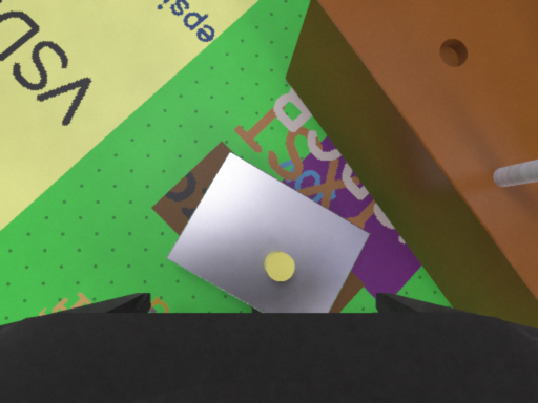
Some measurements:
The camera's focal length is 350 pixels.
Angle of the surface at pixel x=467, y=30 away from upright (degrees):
90
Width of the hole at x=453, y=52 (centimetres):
1
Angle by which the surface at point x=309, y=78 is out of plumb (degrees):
0
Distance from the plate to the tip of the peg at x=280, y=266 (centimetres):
1
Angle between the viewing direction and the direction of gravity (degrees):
7
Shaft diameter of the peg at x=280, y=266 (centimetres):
1
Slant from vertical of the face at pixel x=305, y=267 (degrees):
90
